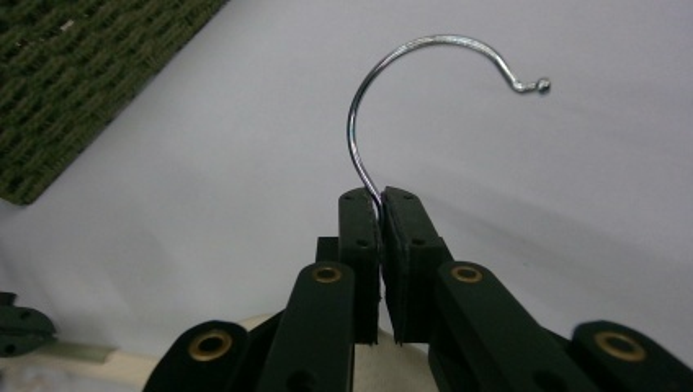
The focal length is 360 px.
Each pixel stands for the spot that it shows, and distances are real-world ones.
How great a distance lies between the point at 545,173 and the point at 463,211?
0.04m

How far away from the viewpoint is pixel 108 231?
8.47 inches

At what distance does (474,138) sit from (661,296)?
89 millimetres

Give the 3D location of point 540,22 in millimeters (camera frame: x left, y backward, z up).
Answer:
(-102, -185, 91)

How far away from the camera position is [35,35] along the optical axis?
8.59 inches

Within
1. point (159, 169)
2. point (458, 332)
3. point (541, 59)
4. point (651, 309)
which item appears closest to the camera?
point (458, 332)

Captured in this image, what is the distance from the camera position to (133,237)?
0.20m

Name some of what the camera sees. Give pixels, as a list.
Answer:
- chrome hook (352, 123)

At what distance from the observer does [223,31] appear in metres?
0.28

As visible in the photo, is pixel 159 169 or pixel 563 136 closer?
pixel 563 136

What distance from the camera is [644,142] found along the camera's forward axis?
14.0 centimetres

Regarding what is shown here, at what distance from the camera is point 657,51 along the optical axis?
0.512 ft

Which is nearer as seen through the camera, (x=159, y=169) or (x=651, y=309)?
(x=651, y=309)

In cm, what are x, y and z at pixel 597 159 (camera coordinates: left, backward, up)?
(-10.2, -14.3, 1.5)

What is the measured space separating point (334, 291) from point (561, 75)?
16.2 cm

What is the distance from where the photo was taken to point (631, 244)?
0.12 m

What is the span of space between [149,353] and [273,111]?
14.5cm

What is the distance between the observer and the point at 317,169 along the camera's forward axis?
0.19m
